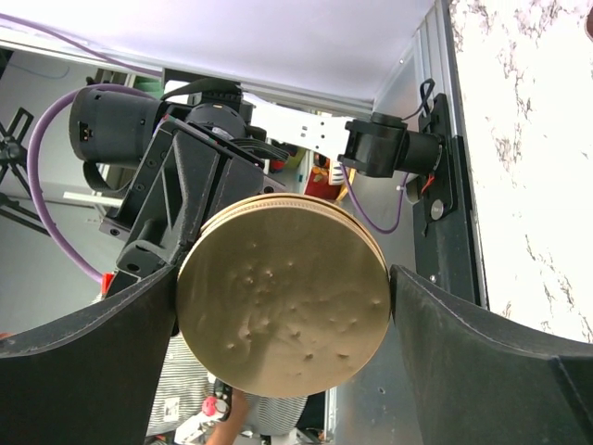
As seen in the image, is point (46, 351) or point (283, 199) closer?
point (46, 351)

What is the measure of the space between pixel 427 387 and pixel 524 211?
0.356m

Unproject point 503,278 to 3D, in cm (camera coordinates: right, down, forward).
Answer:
(22.9, 6.1, 40.5)

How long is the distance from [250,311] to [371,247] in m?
0.051

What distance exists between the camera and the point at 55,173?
88.99 inches

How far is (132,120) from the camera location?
0.850ft

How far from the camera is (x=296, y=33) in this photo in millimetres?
718

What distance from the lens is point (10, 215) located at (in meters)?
2.128

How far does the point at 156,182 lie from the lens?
0.665 ft

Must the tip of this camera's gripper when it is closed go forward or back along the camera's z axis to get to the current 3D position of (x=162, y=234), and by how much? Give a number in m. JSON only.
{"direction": "forward", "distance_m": 0.058}

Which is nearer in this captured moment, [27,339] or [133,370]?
[27,339]

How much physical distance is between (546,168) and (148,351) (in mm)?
404

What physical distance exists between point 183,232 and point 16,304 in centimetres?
258.0

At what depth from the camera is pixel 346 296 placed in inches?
5.37

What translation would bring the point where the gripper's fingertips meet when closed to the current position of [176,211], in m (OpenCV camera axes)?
(-0.056, -0.026, 0.034)

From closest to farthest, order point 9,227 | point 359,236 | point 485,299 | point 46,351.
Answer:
point 46,351 → point 359,236 → point 485,299 → point 9,227

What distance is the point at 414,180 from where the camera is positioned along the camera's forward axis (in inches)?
24.26

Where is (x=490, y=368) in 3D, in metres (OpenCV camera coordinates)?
(0.036, 0.027, 0.068)

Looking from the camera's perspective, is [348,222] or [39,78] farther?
[39,78]

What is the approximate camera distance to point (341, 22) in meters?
0.680

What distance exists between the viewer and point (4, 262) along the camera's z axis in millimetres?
2143

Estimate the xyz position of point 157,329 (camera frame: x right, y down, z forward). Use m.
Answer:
(-0.047, 0.035, 0.120)

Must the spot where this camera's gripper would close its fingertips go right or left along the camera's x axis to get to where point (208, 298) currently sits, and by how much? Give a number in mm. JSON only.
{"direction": "left", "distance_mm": 28}

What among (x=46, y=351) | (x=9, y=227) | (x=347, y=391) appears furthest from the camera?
(x=9, y=227)

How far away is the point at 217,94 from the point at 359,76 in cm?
56.9

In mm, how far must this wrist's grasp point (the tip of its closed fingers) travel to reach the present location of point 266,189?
80

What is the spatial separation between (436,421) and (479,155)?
0.453m
